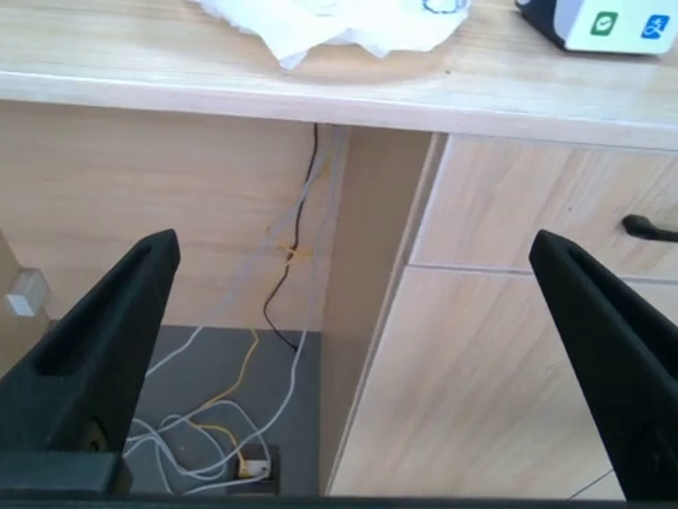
Please report the distance between the lens and the cabinet @ (510, 352).
a) 53 centimetres
b) 99 centimetres
-> a) 53 centimetres
Tell me if the spot at pixel (116, 20) is nearer to the camera than 20 centimetres.
a) Yes
b) No
-> b) No
Please tell me the depth of the spot at pixel (293, 235) as seen from the camera.
a) 102 centimetres
b) 214 centimetres
-> a) 102 centimetres
Of the spot at pixel (204, 72) and the spot at pixel (561, 270), is the latter farther from the camera?
a) Yes
b) No
-> b) No
Can you tell how far the spot at pixel (510, 170) is from the camera?
a) 14 centimetres
b) 35 centimetres
c) 22 centimetres
d) 57 centimetres
-> b) 35 centimetres
How far from the camera would you say the spot at pixel (613, 366) is?
a) 6 centimetres
b) 10 centimetres
-> b) 10 centimetres
How far from the camera would you say the spot at pixel (41, 221) is?
a) 99 centimetres
b) 65 centimetres
-> a) 99 centimetres
